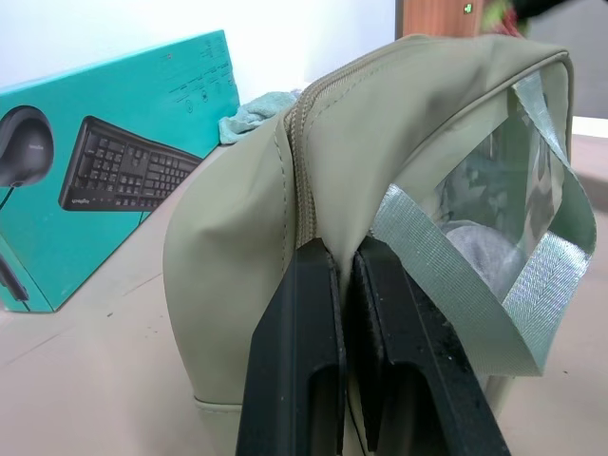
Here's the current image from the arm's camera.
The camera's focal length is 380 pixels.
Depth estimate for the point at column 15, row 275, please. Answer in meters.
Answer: Close to 0.272 meters.
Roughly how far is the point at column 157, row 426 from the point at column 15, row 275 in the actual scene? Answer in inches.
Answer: About 6.7 inches.
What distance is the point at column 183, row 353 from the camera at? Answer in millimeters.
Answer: It's 116 millimeters away.
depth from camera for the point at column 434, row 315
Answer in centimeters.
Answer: About 6.5 centimeters.
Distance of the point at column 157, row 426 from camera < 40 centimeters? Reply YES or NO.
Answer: YES
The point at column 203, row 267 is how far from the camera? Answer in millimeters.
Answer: Roughly 104 millimeters from the viewpoint.
